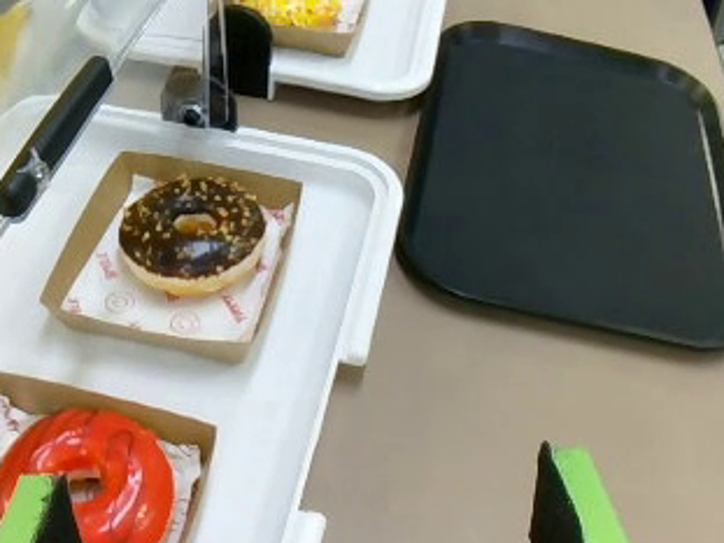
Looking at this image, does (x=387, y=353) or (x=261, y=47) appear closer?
(x=387, y=353)

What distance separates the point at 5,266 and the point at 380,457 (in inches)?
10.70

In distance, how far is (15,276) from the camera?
1.676ft

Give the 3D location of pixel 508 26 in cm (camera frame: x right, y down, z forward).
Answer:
(14.2, -22.8, 76.3)

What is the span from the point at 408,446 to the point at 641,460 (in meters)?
0.144

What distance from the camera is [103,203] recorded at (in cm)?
53.7

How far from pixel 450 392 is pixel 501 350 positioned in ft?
0.161

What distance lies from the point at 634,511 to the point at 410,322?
0.594 feet

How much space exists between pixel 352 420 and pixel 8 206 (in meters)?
0.252

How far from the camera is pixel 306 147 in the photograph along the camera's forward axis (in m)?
0.595

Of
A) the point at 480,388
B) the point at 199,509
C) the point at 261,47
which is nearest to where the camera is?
the point at 199,509

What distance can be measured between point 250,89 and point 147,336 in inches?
10.41

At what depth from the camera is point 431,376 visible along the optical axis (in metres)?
0.506

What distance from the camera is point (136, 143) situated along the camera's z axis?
0.586m

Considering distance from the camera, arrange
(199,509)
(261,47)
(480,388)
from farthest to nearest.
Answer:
1. (261,47)
2. (480,388)
3. (199,509)

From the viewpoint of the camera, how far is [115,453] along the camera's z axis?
1.293 feet

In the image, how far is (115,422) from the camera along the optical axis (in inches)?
16.09

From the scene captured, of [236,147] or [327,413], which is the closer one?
[327,413]

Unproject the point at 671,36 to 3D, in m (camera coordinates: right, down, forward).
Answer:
(0.329, -0.242, 0.820)

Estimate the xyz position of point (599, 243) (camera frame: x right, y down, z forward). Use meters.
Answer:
(0.174, -0.020, 0.598)

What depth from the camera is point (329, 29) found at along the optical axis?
698mm

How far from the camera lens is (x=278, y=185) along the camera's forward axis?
560 mm
